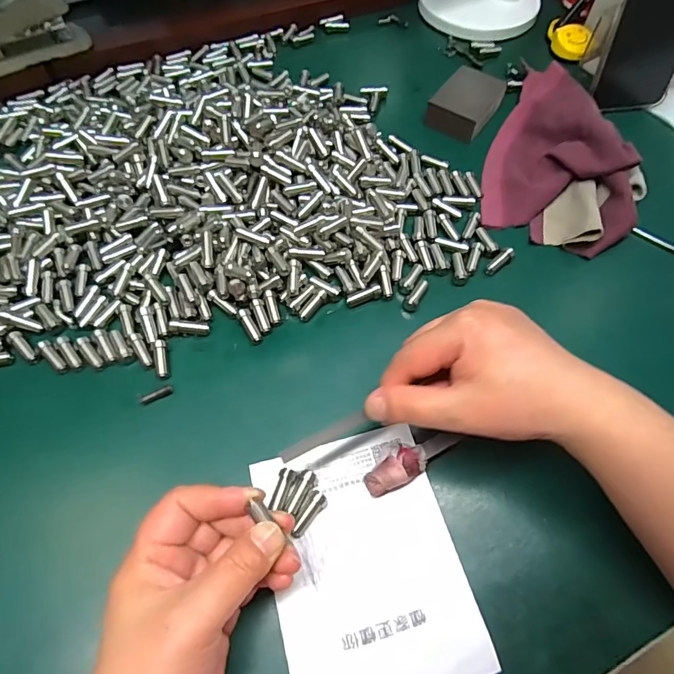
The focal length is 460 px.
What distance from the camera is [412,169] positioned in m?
0.42

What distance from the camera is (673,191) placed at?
18.65 inches

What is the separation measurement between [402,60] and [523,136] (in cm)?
18.4

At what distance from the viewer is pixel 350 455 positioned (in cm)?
29.6

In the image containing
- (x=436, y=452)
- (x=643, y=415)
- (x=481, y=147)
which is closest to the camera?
(x=643, y=415)

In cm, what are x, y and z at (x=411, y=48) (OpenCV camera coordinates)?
(8.6, -33.0, 53.1)

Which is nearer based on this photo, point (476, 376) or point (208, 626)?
point (208, 626)

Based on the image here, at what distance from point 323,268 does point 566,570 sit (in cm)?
25.2

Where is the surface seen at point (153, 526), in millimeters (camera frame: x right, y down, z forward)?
(-90, 92, 227)

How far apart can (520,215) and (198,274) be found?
0.27 metres

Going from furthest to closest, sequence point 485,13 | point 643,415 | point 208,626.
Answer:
1. point 485,13
2. point 643,415
3. point 208,626

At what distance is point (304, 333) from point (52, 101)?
36.2 cm

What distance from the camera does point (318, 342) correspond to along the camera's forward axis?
0.34m

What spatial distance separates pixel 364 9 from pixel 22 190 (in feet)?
1.41

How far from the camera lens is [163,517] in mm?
229

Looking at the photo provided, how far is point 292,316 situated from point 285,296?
1.6cm

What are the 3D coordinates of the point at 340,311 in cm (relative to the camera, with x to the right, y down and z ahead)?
(0.3, -1.9, 35.1)

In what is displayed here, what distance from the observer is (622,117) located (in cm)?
50.0

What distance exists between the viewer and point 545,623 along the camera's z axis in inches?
9.80

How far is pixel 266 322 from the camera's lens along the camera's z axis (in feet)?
1.11

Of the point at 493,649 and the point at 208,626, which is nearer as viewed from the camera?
the point at 208,626

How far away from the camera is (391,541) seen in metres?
0.27

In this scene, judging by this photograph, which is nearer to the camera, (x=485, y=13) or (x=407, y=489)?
(x=407, y=489)
